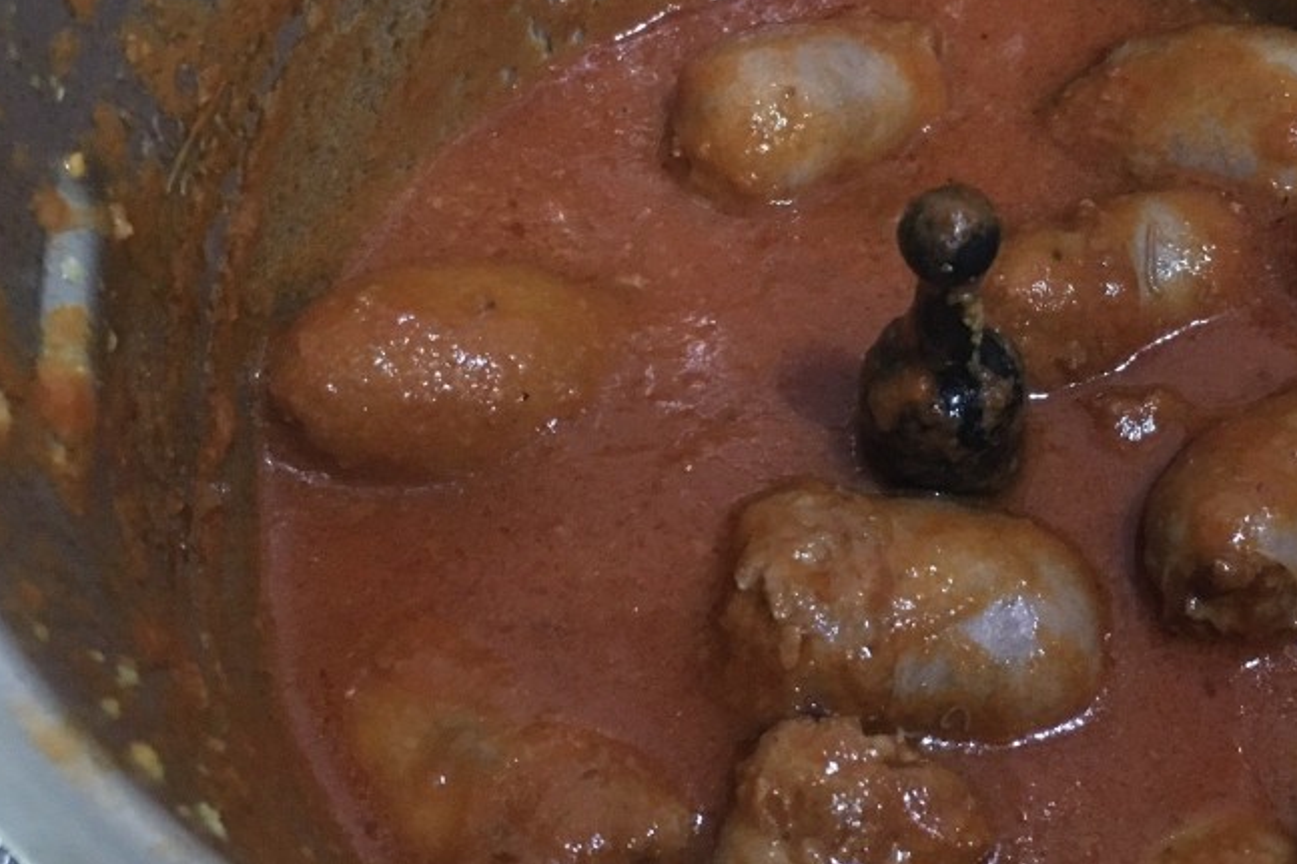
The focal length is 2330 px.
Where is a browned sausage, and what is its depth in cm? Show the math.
Pixel: (913, 614)
Endpoints: (734, 584), (1103, 648)
Span in pixels = √((1103 − 734)² + (648 − 584)²) = 375 px
Actual span ≈ 5.5 cm
Distance = focal length × actual span / span in pixels = 2330 × 5.5 / 375 = 34.2 cm
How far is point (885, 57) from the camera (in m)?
0.41
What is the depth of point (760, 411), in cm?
38.5
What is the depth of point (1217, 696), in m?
0.35
